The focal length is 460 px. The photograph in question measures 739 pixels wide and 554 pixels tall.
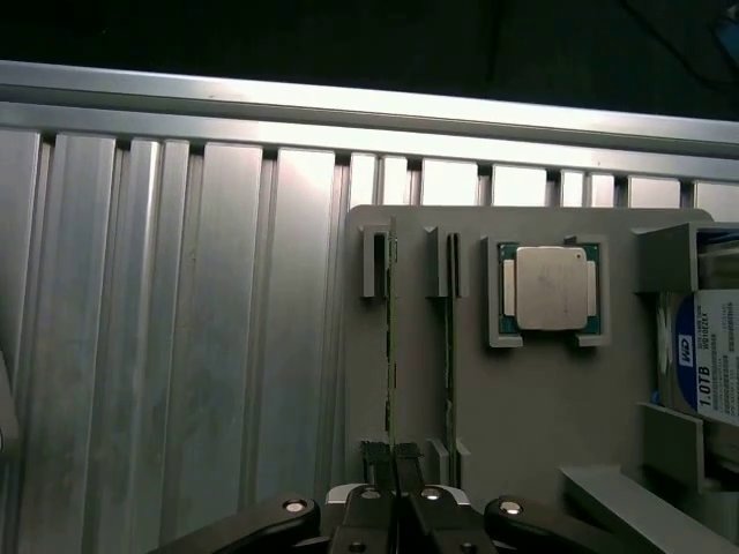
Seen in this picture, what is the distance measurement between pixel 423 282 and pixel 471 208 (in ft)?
0.160

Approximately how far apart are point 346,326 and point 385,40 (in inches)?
42.79

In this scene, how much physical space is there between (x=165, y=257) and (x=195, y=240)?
18 millimetres

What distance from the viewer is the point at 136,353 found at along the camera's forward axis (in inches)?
9.44

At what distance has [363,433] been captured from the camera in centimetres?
23.8

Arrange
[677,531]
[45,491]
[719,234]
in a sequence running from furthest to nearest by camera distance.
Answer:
[45,491] → [719,234] → [677,531]

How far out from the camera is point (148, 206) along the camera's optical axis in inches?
9.60

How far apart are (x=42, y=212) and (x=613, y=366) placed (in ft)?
1.047

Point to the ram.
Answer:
(392, 346)

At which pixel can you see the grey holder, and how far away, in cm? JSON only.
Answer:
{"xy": [543, 403], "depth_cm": 24.3}

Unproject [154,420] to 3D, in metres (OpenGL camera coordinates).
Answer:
(-0.113, -0.073, -0.238)

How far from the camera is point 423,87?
3.699ft

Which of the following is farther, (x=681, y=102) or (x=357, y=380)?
(x=681, y=102)

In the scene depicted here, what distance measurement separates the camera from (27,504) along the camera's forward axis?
23.3 cm

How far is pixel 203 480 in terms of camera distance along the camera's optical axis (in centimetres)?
23.7

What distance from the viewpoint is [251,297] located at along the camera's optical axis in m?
0.245

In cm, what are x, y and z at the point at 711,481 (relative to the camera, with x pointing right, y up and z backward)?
(15.9, -9.3, -20.9)

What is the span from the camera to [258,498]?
0.779ft

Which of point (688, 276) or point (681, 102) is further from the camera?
point (681, 102)
